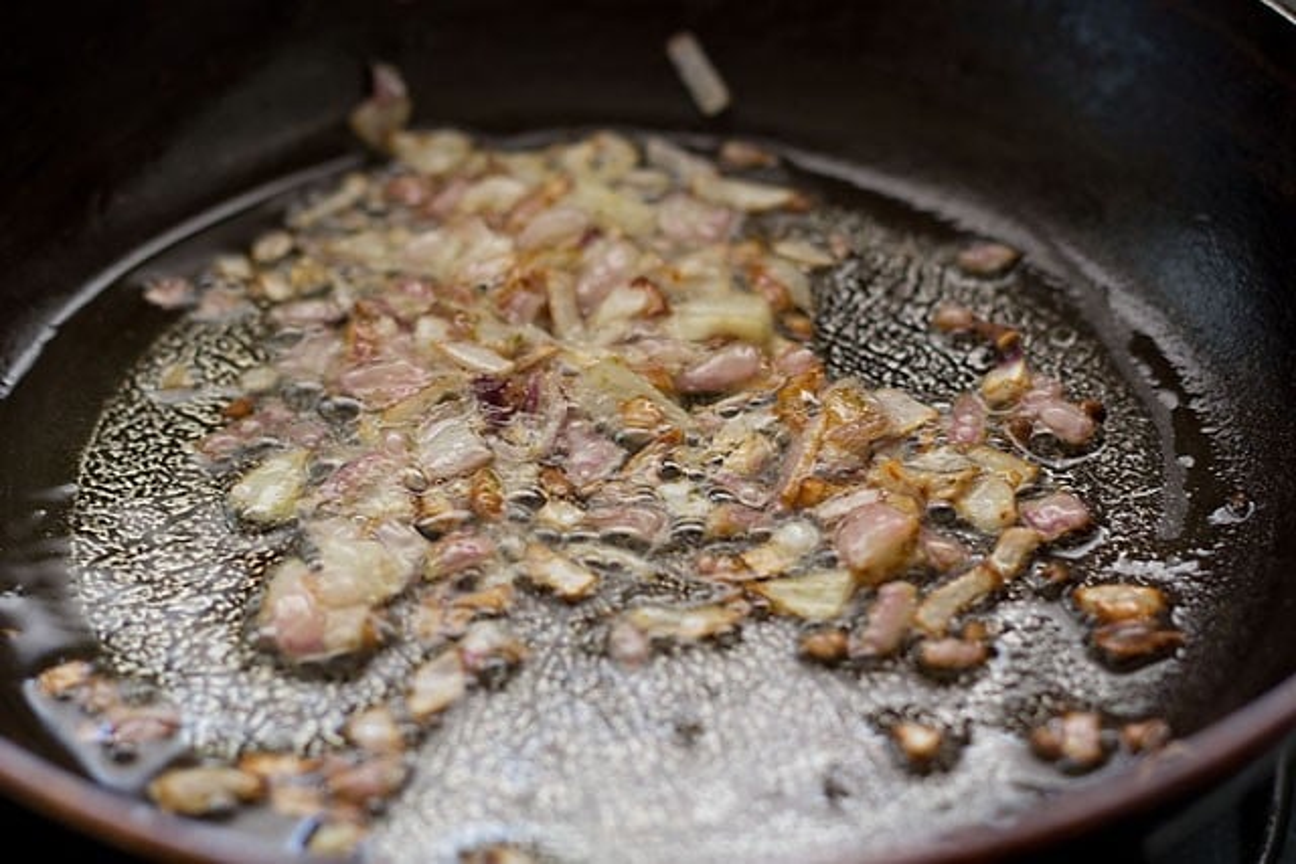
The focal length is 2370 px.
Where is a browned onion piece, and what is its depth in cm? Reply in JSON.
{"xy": [875, 541], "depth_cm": 32.3}
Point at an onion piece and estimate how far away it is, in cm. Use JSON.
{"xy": [685, 620], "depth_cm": 32.0}
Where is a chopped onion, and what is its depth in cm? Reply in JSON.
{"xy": [808, 593], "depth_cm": 32.1}
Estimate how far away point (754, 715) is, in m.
0.311
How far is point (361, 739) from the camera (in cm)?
30.6
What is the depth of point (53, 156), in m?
0.394
